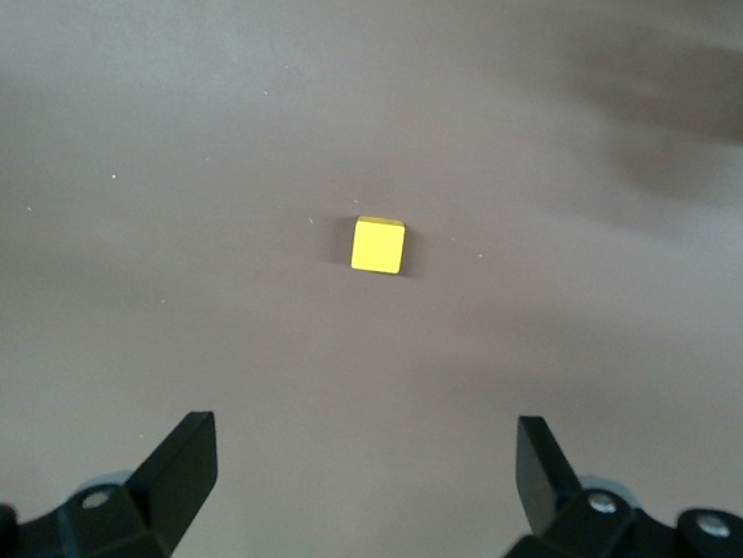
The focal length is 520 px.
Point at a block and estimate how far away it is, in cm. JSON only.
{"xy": [380, 238], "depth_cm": 52.2}
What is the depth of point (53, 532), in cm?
10.3
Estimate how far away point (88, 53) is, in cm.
54.0
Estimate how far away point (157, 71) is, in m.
0.543
